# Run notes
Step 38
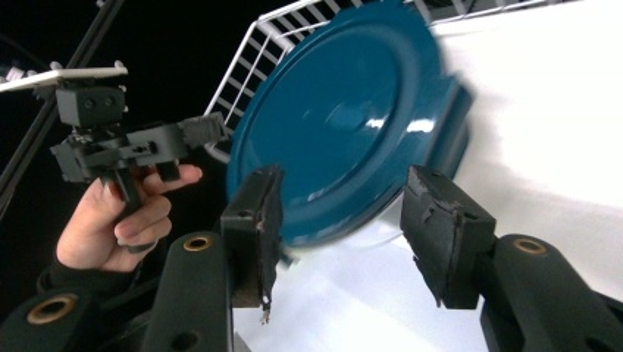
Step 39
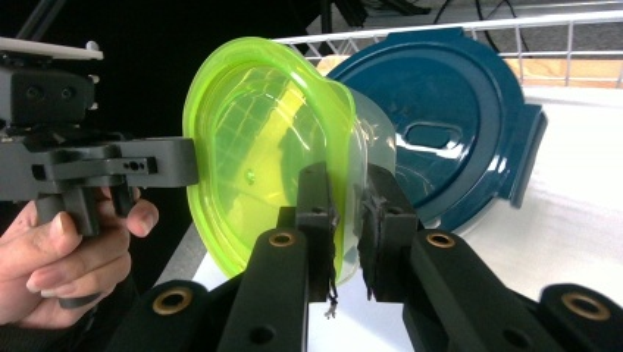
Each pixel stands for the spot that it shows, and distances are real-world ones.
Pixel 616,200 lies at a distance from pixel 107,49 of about 119 centimeters.
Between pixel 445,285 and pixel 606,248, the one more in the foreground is pixel 445,285.
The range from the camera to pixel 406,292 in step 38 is 37 centimeters.
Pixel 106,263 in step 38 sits 29 centimeters from the camera.
